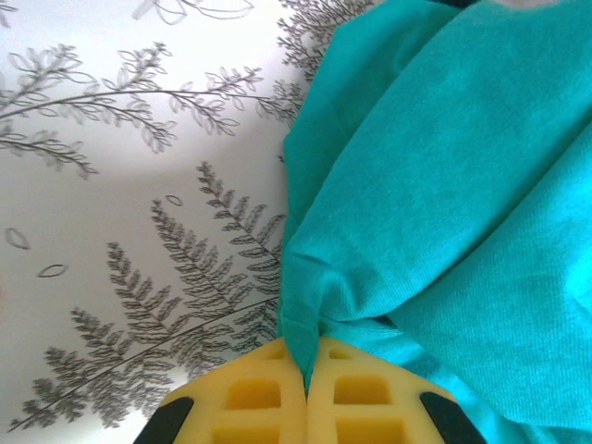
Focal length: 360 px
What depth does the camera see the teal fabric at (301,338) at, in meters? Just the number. 0.084
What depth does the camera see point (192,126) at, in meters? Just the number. 0.119
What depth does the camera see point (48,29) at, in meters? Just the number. 0.102
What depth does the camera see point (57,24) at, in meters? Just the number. 0.103
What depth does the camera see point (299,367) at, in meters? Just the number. 0.075
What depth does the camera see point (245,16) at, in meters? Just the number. 0.128
